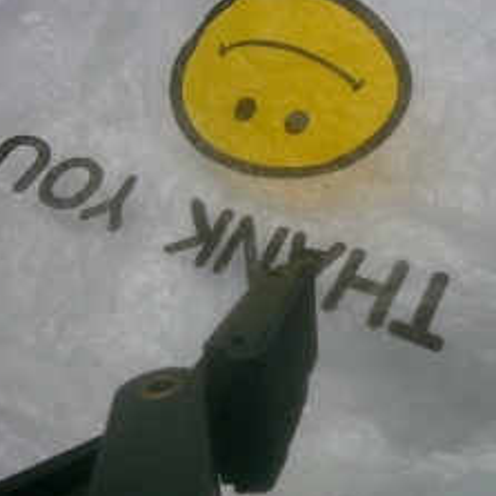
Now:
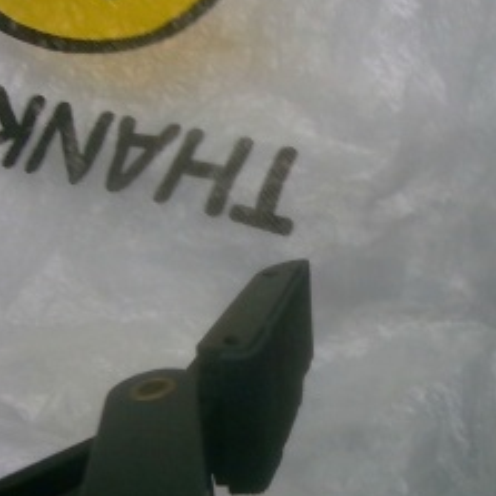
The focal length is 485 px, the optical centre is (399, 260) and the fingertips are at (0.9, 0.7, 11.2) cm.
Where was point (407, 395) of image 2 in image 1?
out of view
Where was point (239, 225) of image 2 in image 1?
[395, 339]
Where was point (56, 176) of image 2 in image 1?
[237, 278]
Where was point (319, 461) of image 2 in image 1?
out of view
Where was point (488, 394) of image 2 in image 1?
out of view
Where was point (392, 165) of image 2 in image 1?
out of view
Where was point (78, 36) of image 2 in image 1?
[265, 163]
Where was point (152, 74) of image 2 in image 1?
[323, 198]
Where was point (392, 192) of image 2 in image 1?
out of view
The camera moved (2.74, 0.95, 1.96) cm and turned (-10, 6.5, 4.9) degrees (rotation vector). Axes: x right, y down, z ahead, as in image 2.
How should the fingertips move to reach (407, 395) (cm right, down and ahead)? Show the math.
Same point in image 1: out of view, so can't triangulate
Depth by eye: about 15.1 cm
Right of the camera = (x - centre x) * depth / focal length = (407 - 399) * 15.1 / 485 = 0.2 cm
Down from the camera = (y - centre y) * depth / focal length = (395 - 260) * 15.1 / 485 = 4.2 cm
Offset = (right, down, depth) - fingertips = (0.2, 4.2, 15.1) - (0.9, 0.7, 11.2) = (-0.7, 3.5, 3.9) cm
Between the fingers? no
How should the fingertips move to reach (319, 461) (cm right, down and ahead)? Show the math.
Same point in image 1: out of view, so can't triangulate
Depth by eye: about 14.2 cm
Right of the camera = (x - centre x) * depth / focal length = (319 - 399) * 14.2 / 485 = -2.3 cm
Down from the camera = (y - centre y) * depth / focal length = (461 - 260) * 14.2 / 485 = 5.9 cm
Offset = (right, down, depth) - fingertips = (-2.3, 5.9, 14.2) - (0.9, 0.7, 11.2) = (-3.2, 5.2, 3.0) cm
Between the fingers? no
